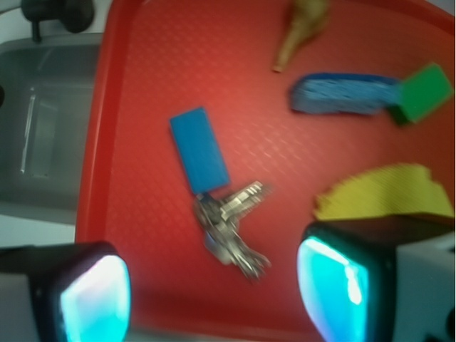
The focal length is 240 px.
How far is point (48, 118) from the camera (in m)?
0.21
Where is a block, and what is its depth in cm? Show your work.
Pixel: (206, 171)
Edges: (186, 112), (212, 189)
Apparent size = sqrt((212 - 186)**2 + (189 - 112)**2) = 81 px
True size ~ 6.2 cm
Depth = focal length * true size / apparent size = 240 * 6.2 / 81 = 18.4 cm
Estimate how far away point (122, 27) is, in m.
0.19
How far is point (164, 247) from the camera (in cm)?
18.5
